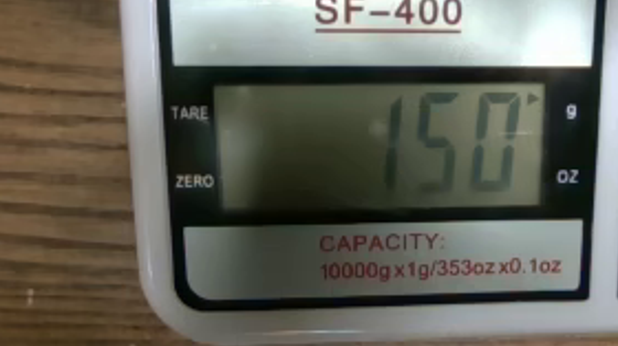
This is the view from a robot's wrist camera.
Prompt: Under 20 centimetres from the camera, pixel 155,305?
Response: yes

